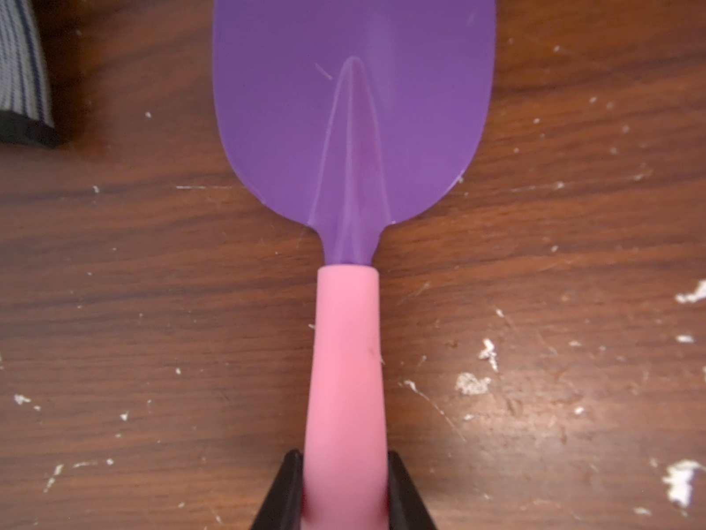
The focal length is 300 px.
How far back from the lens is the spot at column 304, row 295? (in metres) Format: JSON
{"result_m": 0.094}
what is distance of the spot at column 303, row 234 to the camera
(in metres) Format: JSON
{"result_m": 0.093}
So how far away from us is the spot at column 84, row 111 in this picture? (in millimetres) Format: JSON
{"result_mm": 94}
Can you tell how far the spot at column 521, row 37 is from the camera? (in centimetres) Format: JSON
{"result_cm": 8.5}
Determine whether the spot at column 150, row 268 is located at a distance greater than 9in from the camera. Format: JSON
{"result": false}
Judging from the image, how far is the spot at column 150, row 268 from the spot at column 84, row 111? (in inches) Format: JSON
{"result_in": 2.0}
